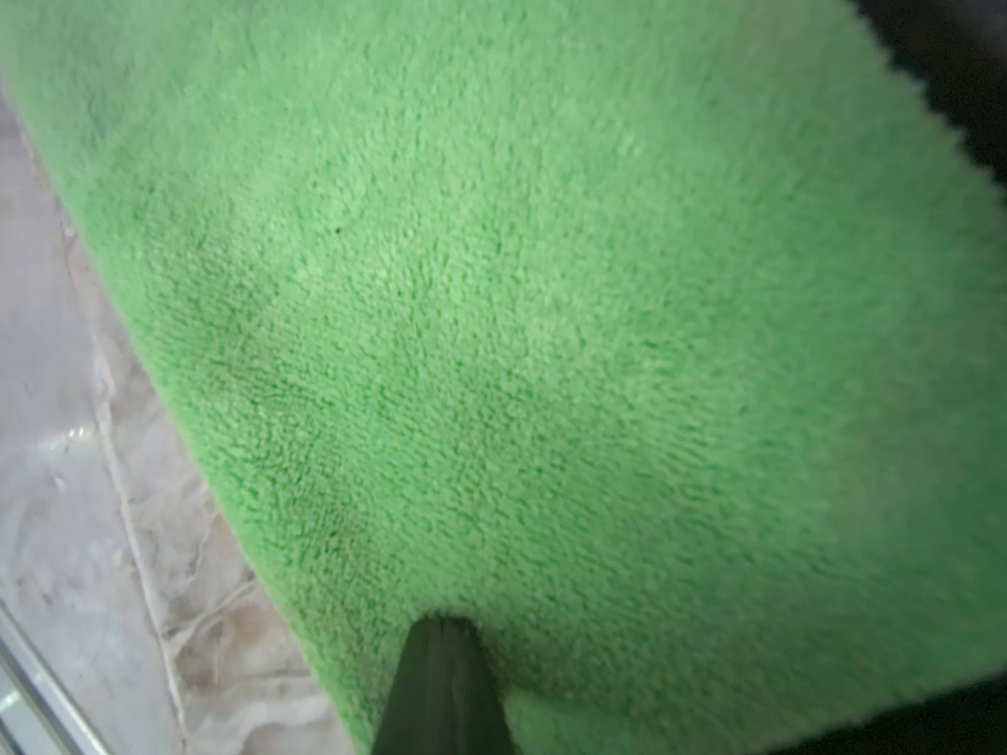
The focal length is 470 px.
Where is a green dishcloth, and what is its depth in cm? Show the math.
Location: (618, 350)
Edges: (196, 458), (920, 98)
Span in pixels = sqrt((920 - 196)^2 + (458 - 98)^2) = 809 px
True span ≈ 14.8 cm
Distance from the camera = focal length * true span / span in pixels = 470 * 14.8 / 809 = 8.6 cm
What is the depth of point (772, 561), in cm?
7.5
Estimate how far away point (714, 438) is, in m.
0.08
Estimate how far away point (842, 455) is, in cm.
7.0
